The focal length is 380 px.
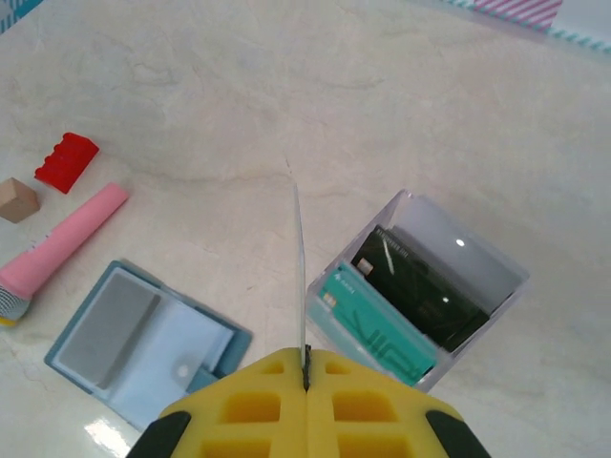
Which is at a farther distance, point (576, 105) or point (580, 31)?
point (580, 31)

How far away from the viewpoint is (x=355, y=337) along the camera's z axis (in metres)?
0.257

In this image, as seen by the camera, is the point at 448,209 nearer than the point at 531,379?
No

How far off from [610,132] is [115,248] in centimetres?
47.0

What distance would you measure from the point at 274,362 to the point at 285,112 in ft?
1.157

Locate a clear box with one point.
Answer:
[482, 261]

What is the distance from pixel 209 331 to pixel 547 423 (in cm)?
25.2

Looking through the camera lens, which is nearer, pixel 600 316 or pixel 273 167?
pixel 600 316

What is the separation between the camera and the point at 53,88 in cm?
48.1

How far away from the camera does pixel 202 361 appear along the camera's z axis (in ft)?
0.973

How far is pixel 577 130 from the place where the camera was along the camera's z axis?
1.098 feet

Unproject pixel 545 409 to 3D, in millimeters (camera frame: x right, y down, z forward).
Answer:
(168, 123, 255)

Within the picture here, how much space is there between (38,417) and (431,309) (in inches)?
12.98

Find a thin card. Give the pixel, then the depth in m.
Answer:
[300,257], 0.323 m

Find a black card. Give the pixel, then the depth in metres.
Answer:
(420, 282), 0.250 metres

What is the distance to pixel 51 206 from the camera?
0.402m

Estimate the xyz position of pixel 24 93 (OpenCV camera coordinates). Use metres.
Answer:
(-0.363, -0.179, 0.487)

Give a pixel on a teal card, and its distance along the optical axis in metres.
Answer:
(377, 324), 0.249 metres

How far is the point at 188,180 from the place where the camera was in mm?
385

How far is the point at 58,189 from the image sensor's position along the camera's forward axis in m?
0.398

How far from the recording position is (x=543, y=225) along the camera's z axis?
1.002 ft
